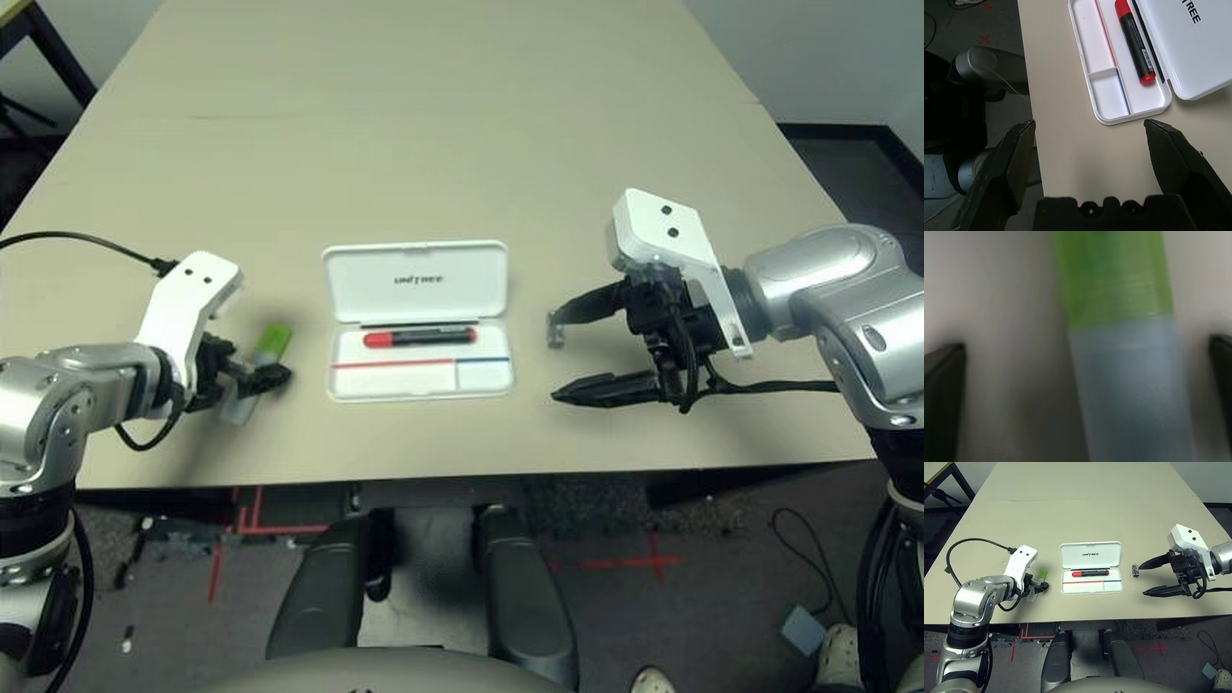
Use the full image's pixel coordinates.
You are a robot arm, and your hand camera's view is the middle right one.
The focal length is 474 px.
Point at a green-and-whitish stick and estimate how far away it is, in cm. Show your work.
Position in the image: (1122, 291)
Opposite edges: (1074, 368), (1182, 350)
Span in the image = √((1182 − 1074)² + (368 − 350)²) = 109 px
True span ≈ 2.6 cm
Depth = focal length × true span ÷ span in the image = 474 × 2.6 ÷ 109 = 11.3 cm
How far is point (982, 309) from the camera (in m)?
0.120
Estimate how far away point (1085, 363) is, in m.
0.112
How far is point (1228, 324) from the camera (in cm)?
11.8
